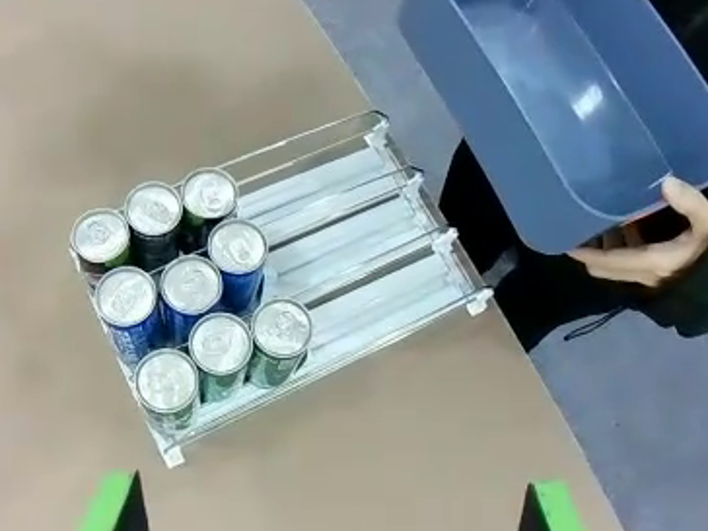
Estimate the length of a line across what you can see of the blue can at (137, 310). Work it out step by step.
Actual size ≈ 4.5 cm
Edges: (106, 325), (156, 302)
Size in pixels = √((156 - 106)² + (325 - 302)²) = 55 px
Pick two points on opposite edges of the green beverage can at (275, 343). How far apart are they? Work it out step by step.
Actual size ≈ 4.5 cm
Edges: (254, 343), (309, 345)
Size in pixels = √((309 - 254)² + (345 - 343)²) = 55 px
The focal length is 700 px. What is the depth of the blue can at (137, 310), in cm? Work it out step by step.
Distance from the camera = focal length × actual size / size in pixels = 700 × 4.5 / 55 = 57.3 cm
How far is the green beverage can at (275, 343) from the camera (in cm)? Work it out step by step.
Distance from the camera = focal length × actual size / size in pixels = 700 × 4.5 / 55 = 57.3 cm
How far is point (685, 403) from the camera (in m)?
1.759
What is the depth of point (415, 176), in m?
0.783
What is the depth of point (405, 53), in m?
1.967
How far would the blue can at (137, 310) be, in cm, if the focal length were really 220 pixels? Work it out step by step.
Distance from the camera = focal length × actual size / size in pixels = 220 × 4.5 / 55 = 18.0 cm
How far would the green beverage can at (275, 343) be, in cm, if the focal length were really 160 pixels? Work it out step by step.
Distance from the camera = focal length × actual size / size in pixels = 160 × 4.5 / 55 = 13.1 cm
